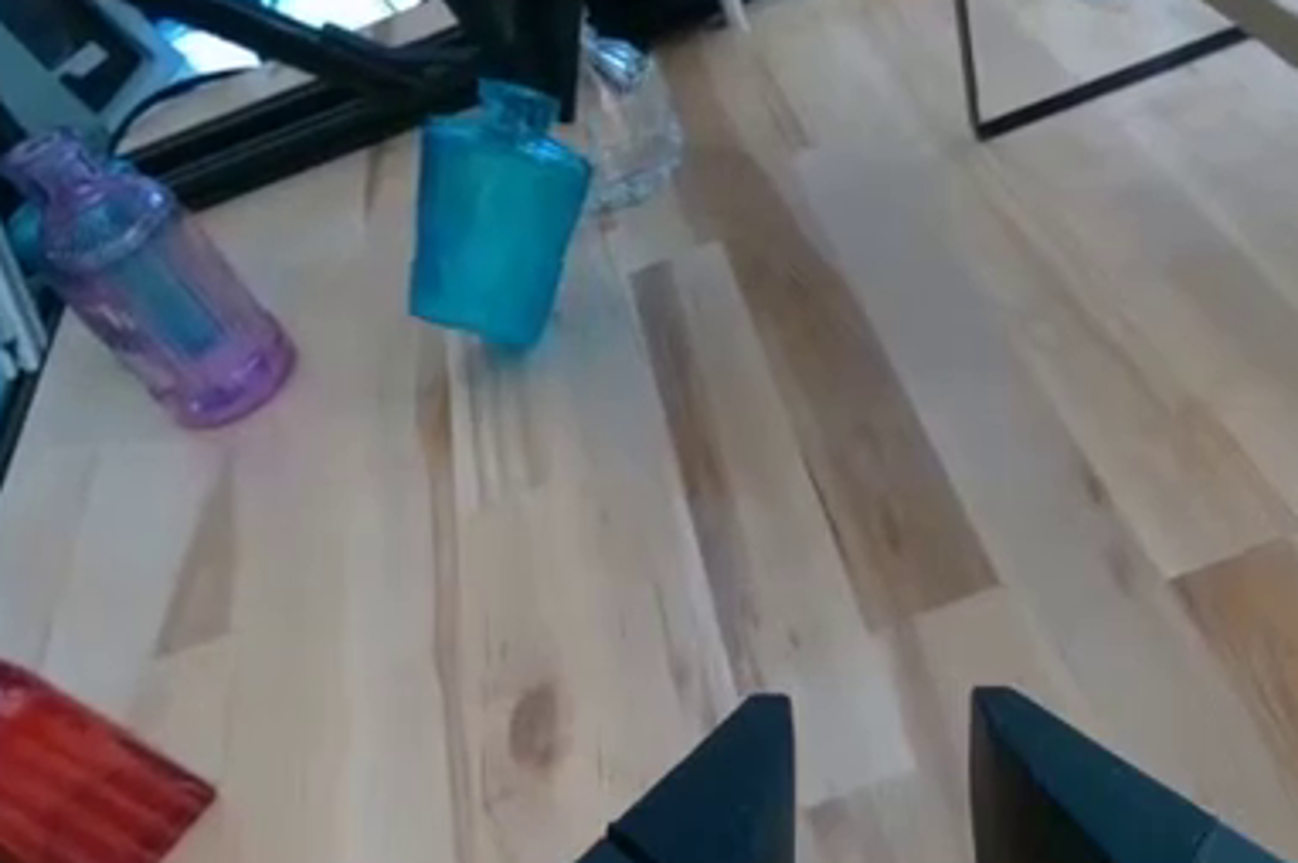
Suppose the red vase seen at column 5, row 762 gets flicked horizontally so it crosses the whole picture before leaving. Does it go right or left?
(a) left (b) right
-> b
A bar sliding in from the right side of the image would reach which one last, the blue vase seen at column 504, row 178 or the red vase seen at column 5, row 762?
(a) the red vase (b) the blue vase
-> a
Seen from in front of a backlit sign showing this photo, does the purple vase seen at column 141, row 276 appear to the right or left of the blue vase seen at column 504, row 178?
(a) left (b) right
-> a
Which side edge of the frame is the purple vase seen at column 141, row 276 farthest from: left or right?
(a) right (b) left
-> a
